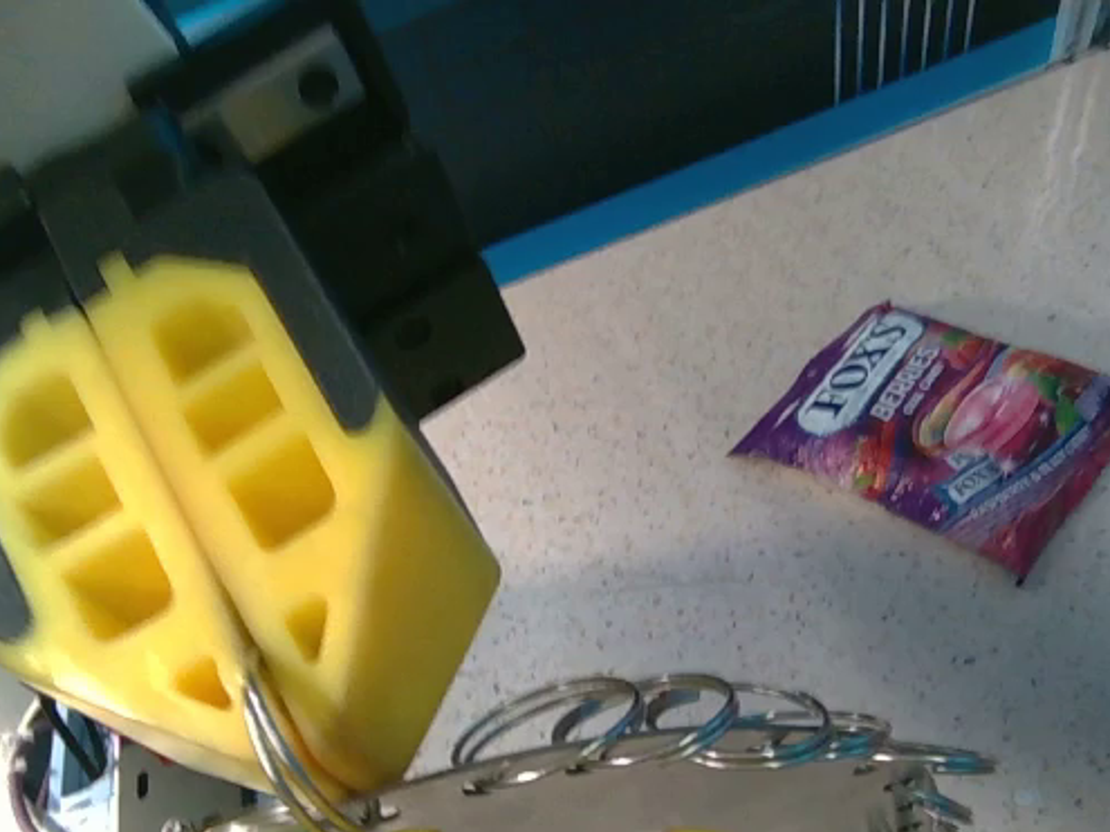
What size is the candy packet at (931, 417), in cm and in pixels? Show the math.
Actual span ≈ 16.2 cm
Endpoints: (807, 364), (1089, 486)
Span in the image = √((1089 − 807)² + (486 − 364)²) = 307 px
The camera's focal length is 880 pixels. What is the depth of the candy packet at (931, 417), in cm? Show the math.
Depth = focal length × actual span / span in the image = 880 × 16.2 / 307 = 46.4 cm
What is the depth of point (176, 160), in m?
0.11
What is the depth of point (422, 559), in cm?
9.6
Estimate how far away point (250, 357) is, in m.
0.10
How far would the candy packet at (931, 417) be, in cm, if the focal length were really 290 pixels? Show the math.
Depth = focal length × actual span / span in the image = 290 × 16.2 / 307 = 15.3 cm
